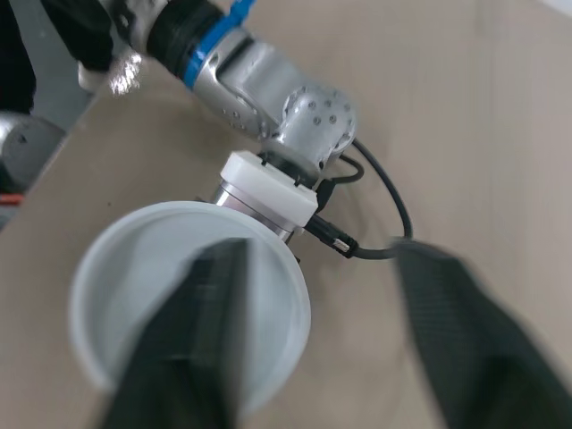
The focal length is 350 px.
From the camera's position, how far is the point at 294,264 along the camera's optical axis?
0.11m

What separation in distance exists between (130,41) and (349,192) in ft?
0.66

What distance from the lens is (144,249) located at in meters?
0.10

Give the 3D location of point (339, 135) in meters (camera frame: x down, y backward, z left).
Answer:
(-0.052, -0.226, -0.034)

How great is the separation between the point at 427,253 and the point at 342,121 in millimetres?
161

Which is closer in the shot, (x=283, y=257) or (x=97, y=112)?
(x=283, y=257)

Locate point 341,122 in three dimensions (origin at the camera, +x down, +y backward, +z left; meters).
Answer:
(-0.061, -0.228, -0.036)

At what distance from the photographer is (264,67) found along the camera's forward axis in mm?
230

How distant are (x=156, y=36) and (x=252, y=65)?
63mm

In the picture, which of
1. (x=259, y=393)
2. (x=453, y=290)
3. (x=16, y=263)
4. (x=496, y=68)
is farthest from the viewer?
(x=496, y=68)

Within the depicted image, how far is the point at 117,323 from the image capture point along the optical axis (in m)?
0.10

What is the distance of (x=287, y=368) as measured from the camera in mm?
98

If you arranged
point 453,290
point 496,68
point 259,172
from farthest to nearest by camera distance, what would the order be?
1. point 496,68
2. point 259,172
3. point 453,290

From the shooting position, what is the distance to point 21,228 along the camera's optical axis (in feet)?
0.77

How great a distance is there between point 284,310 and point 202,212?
40mm

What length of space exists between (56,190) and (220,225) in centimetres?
19.9

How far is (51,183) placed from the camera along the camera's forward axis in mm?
253

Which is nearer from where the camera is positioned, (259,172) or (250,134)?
(259,172)

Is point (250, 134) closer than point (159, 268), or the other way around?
point (159, 268)

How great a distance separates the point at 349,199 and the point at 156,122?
174 mm

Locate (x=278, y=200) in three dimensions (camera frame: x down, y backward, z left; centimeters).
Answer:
(-0.7, -15.2, 0.3)

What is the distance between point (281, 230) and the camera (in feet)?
0.52

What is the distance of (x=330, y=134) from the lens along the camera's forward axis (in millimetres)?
224
